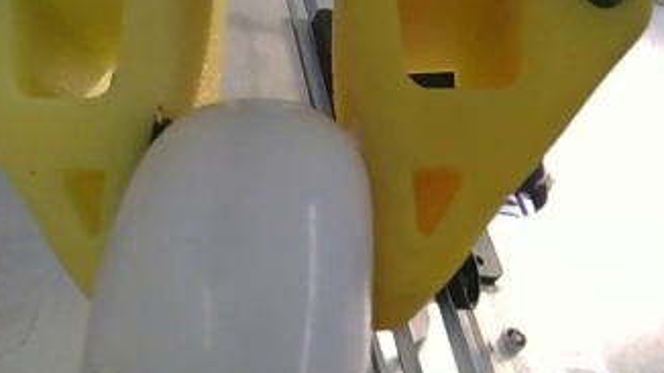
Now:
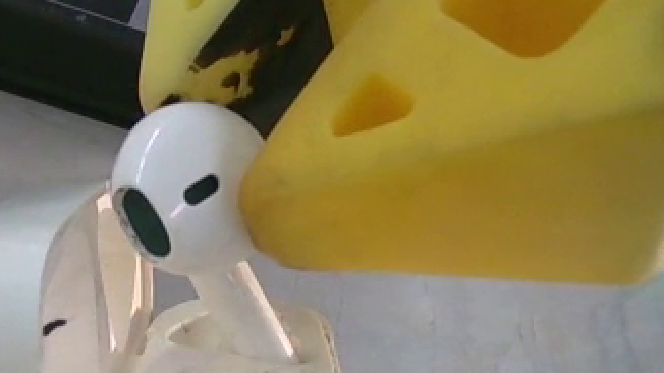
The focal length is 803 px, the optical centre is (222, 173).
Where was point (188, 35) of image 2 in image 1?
moved
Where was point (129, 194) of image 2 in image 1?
moved
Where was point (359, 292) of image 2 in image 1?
out of view
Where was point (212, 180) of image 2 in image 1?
moved
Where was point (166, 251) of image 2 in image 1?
moved
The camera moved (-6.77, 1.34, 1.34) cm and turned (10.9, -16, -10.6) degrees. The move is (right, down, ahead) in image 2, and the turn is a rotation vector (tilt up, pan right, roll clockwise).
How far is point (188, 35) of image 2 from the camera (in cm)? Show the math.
In image 1: it moved, so can't triangulate
Depth by eye ≈ 7.3 cm
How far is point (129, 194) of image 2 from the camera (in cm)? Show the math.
In image 1: it moved, so can't triangulate
Depth by eye ≈ 6.7 cm
